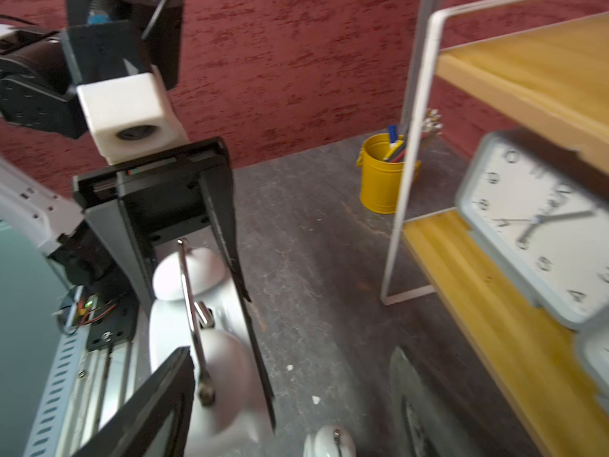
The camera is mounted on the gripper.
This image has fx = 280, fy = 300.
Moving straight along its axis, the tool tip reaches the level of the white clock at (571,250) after 115 mm.
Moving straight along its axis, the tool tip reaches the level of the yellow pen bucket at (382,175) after 402 mm.
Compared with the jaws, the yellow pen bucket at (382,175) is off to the right.
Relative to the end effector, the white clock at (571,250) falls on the right.
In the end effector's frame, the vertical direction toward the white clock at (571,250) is down.
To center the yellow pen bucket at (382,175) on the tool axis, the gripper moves 163 mm to the right and 88 mm down.
